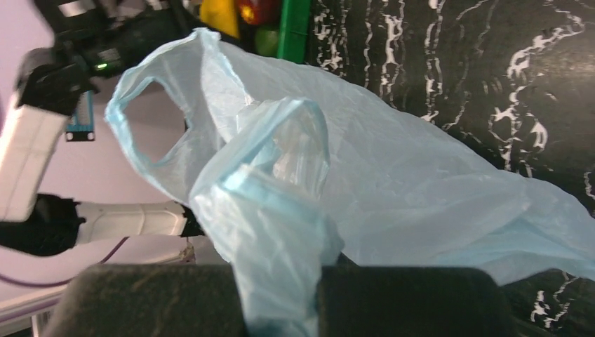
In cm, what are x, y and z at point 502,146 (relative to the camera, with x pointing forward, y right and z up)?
(32.2, 21.9, 2.7)

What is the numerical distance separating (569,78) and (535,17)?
0.219ft

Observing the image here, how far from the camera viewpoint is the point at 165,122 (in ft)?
3.00

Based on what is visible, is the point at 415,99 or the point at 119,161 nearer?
the point at 415,99

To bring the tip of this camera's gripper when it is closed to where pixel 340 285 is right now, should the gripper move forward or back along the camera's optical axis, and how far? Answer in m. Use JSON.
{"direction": "back", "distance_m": 0.116}

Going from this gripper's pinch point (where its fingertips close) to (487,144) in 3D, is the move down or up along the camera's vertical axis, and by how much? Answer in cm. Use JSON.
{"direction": "up", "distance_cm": 4.9}

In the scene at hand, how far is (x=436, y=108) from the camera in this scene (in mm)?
370

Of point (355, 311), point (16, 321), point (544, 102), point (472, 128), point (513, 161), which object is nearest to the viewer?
point (355, 311)

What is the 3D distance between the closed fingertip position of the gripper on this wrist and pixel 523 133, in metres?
0.29

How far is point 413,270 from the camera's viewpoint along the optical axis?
3.4cm

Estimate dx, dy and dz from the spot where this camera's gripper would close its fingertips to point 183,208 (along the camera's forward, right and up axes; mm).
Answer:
(510, -247, -60)

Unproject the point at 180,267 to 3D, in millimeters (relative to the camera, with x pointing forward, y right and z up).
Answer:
(34, -13, -11)

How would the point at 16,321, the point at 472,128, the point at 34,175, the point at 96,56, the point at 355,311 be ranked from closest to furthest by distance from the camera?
the point at 355,311 < the point at 472,128 < the point at 96,56 < the point at 34,175 < the point at 16,321

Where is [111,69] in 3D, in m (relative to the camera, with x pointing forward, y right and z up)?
(0.404, -0.250, 0.136)

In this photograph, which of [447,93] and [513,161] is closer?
[513,161]

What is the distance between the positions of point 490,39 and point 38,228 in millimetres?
654

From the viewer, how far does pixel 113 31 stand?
1.288 feet

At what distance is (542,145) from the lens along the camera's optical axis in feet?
0.97

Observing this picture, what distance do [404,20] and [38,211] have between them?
607 mm

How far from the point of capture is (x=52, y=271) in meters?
0.80

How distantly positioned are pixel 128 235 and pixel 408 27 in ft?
1.94

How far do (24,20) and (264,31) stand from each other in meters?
0.58

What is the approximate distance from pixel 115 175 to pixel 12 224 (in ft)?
1.47

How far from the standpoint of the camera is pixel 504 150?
0.32 meters

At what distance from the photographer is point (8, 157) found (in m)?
0.39

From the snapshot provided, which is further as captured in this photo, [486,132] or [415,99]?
[415,99]

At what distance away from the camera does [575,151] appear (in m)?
0.28
